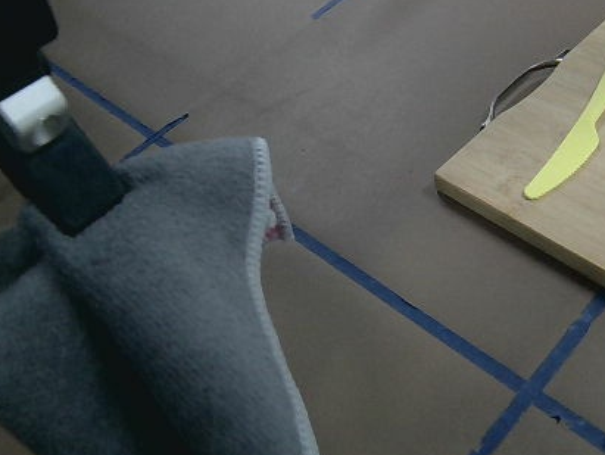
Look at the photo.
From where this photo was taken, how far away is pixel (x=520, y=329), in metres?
The depth is 0.410 m.
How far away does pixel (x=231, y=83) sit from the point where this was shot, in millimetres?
That's 653 mm.
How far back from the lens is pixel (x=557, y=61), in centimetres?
That's 54.6 cm.
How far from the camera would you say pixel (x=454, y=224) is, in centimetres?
47.5 cm from the camera.
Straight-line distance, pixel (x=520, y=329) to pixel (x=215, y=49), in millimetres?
Approximately 438 mm.
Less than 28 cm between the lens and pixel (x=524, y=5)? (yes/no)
No
